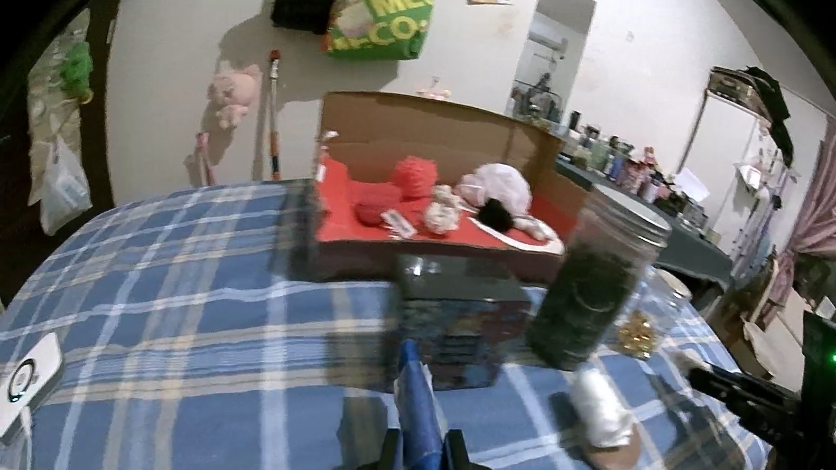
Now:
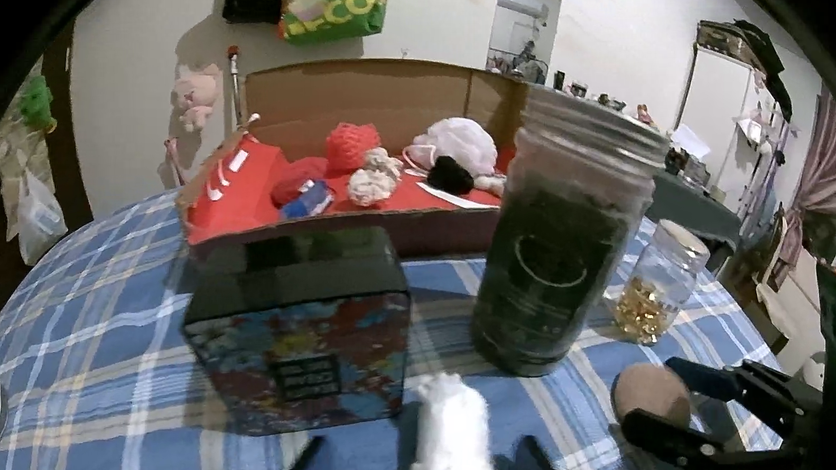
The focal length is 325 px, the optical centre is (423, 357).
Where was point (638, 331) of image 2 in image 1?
[635, 348]
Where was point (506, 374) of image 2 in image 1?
[551, 367]
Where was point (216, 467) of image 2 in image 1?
[364, 414]
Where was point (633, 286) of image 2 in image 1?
[634, 316]
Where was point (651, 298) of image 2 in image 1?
[646, 325]
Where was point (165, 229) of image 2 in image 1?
[246, 220]
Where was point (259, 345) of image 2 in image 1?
[445, 323]
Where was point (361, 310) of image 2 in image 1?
[507, 310]
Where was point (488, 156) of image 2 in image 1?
[524, 200]
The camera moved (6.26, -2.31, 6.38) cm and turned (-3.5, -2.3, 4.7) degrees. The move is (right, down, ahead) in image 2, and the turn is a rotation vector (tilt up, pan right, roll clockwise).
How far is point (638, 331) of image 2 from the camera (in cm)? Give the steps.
In image 1: (635, 348)
Lens distortion: too large to triangulate
Depth: about 18.6 cm
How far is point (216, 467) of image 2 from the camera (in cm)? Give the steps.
In image 1: (364, 414)
Lens distortion: too large to triangulate
Depth: about 10.8 cm
